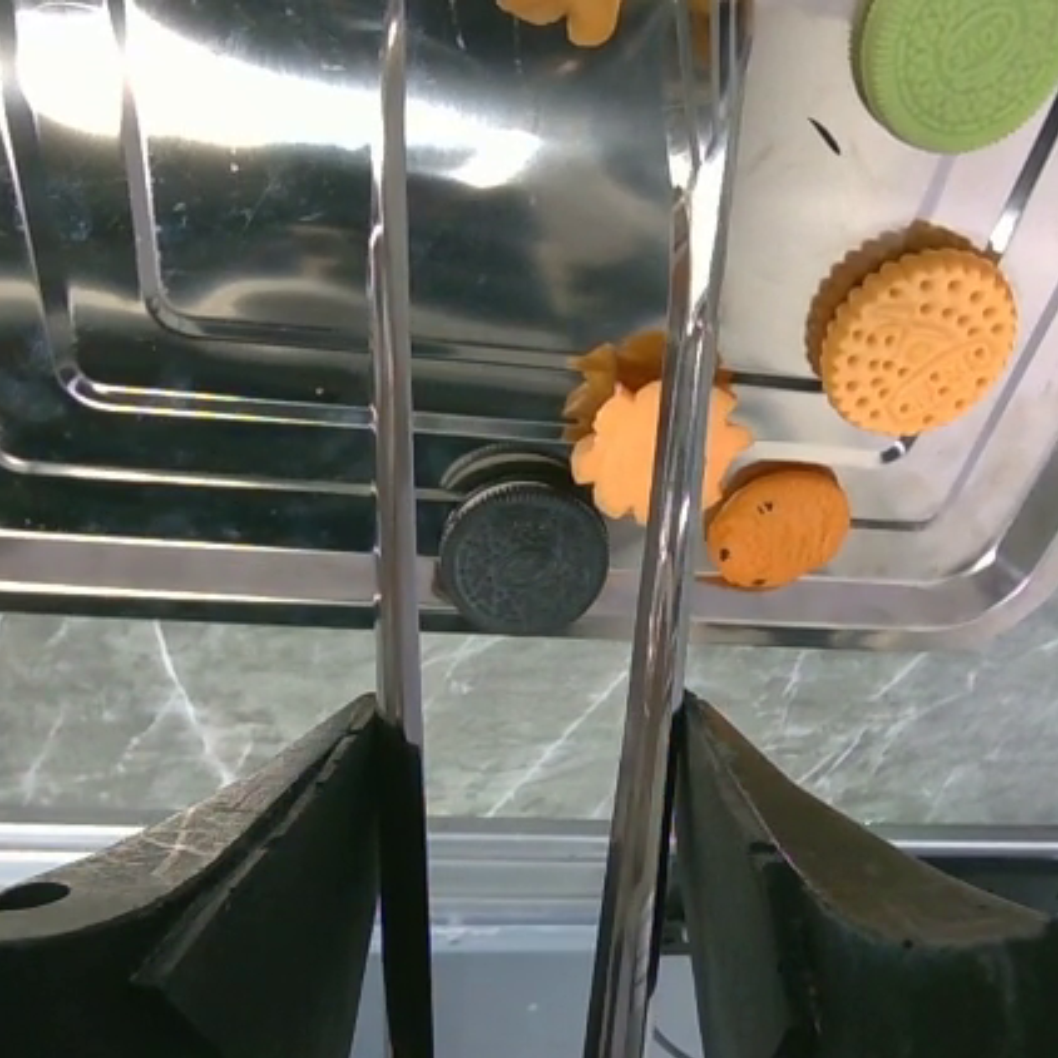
Horizontally, relative to the green cookie at (956,73), is the steel tray at (53,231) left or right in the picture? -> left
Would the gripper, opening to 7.2 centimeters, be wide enough for the round orange cookie at (783,520)? -> Yes.
How must the round orange cookie at (783,520) translate in the camera frame (left/right, up/down, forward/back) to arrive where the green cookie at (956,73) is? Answer in cm. Count right and up and forward as positive. -> (1.9, 8.6, -7.8)
Vertically in the image, from the round orange cookie at (783,520) to the steel tray at (53,231): up or down? -> up
